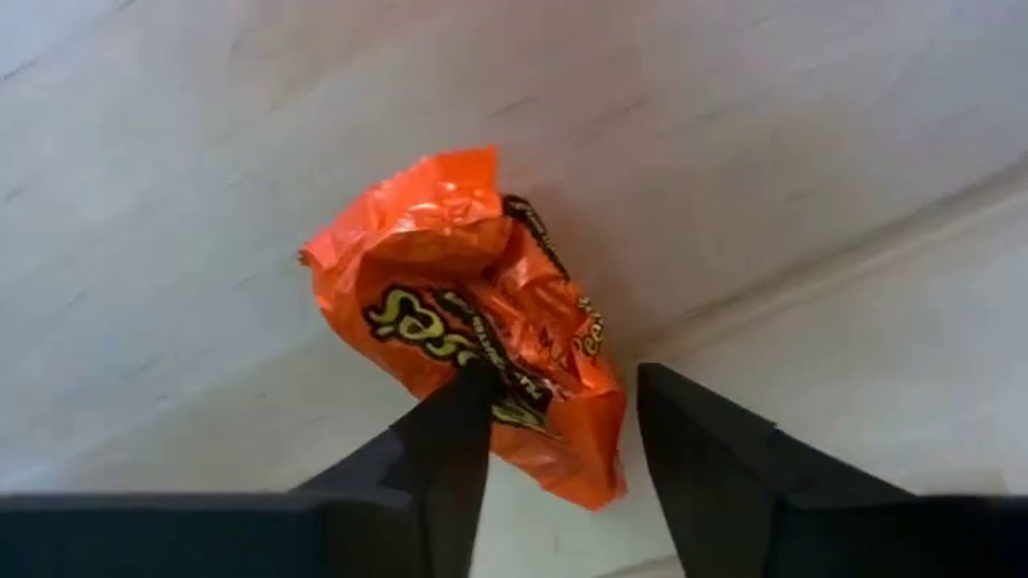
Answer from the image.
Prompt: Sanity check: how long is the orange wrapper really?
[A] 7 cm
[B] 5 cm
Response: A

